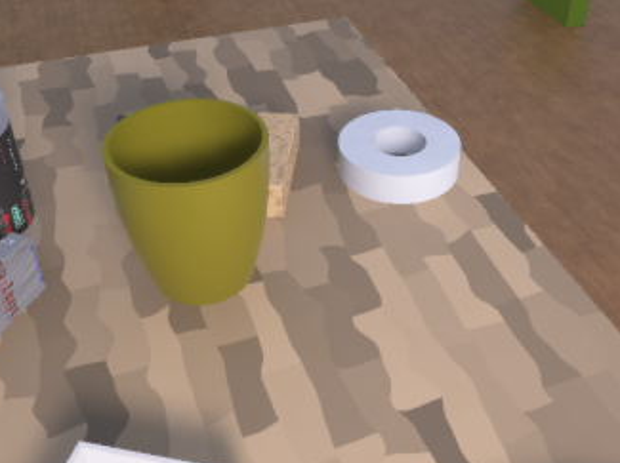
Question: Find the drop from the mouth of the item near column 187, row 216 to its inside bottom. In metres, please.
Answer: 0.076

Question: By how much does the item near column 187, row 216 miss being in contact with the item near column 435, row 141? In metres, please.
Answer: 0.070

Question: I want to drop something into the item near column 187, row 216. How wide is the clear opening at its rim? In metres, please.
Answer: 0.068

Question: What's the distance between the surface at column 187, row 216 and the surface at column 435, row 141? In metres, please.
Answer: 0.180

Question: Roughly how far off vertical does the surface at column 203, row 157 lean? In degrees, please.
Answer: 6

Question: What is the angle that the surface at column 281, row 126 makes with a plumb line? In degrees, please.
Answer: 90

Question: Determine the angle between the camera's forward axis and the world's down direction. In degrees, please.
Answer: 51

